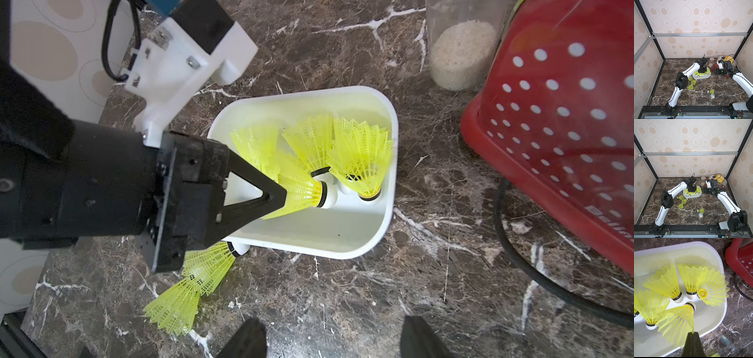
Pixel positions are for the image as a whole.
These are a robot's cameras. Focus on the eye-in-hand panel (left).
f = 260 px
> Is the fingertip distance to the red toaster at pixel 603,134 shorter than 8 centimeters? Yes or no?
No.
